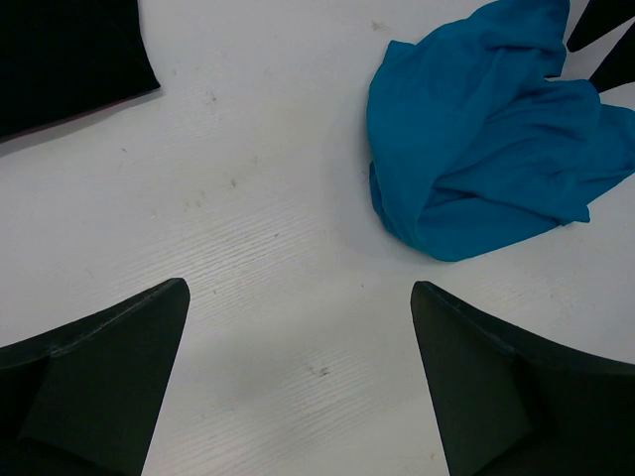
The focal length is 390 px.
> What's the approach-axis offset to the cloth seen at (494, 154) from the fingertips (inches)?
8.6
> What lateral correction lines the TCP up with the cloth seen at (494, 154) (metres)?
0.176 right
